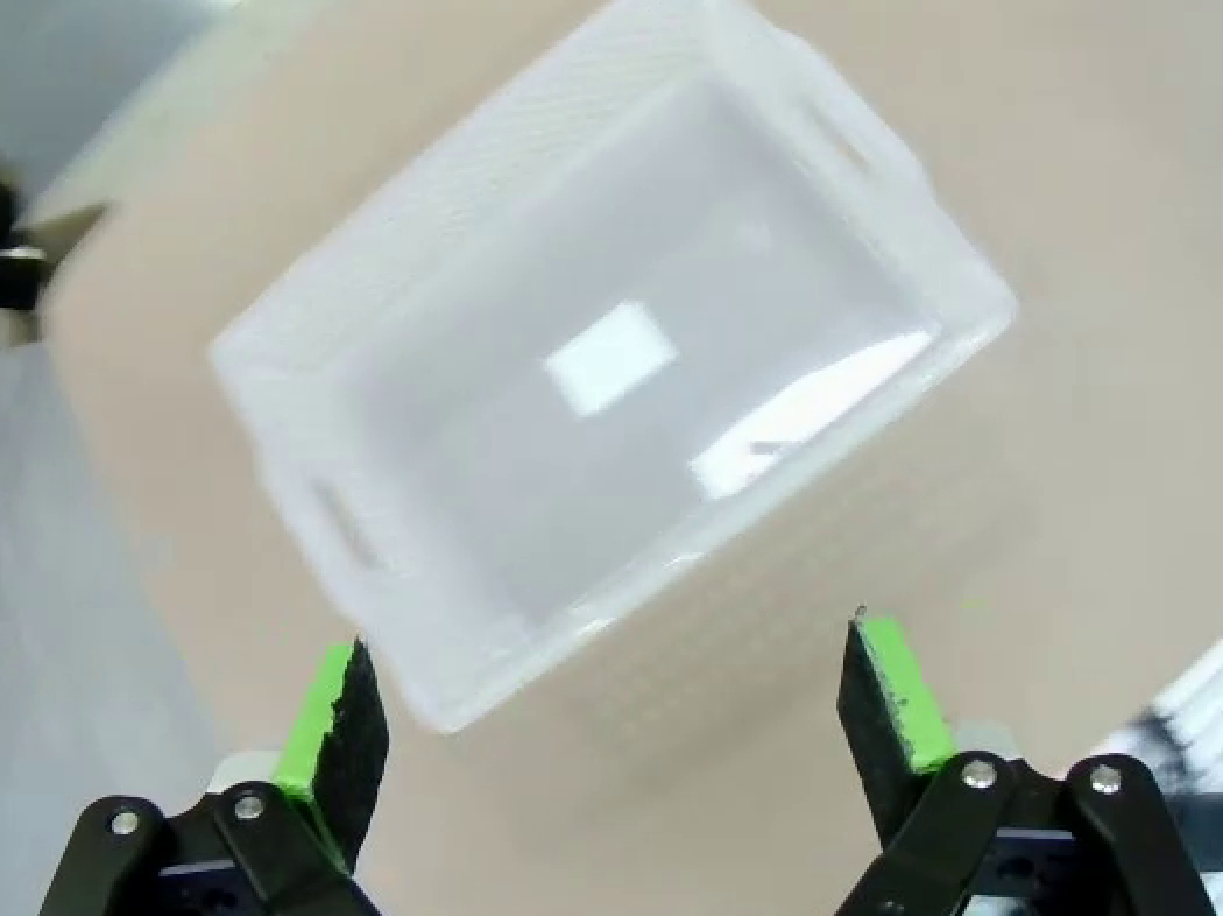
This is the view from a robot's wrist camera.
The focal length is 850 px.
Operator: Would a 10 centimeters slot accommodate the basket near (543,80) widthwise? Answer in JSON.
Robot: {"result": false}
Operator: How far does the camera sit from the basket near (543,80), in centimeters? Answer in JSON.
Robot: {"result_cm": 35.1}
